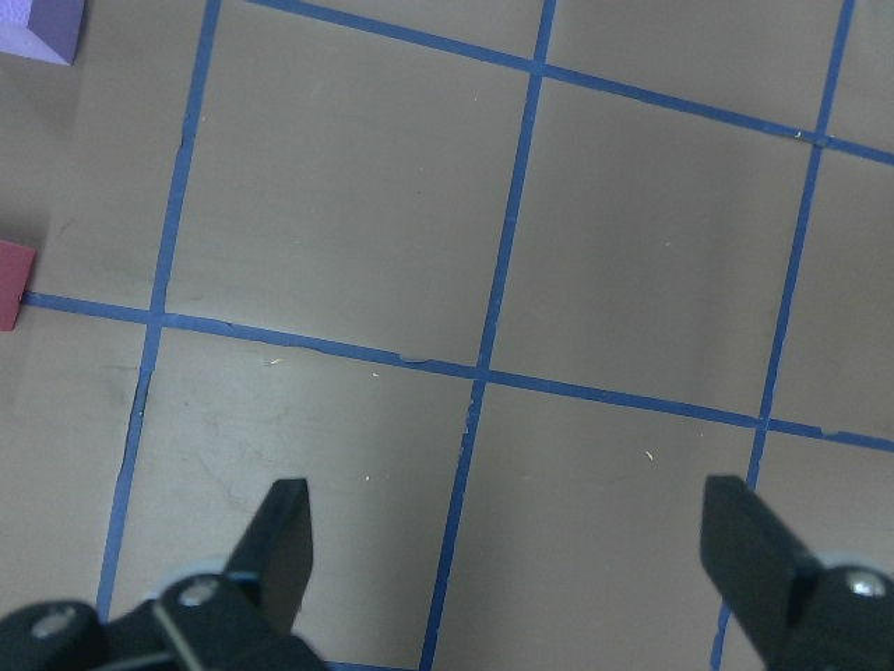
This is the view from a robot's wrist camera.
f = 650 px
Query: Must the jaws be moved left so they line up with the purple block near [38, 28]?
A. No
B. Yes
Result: B. Yes
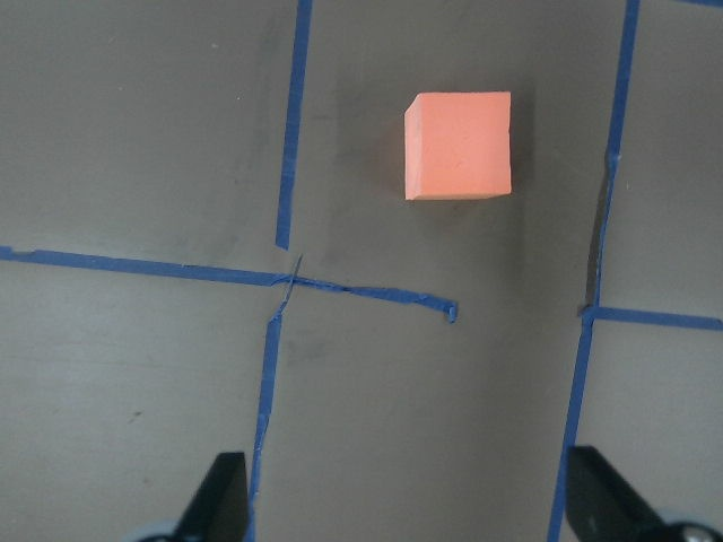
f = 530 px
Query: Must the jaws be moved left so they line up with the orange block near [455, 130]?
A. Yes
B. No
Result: B. No
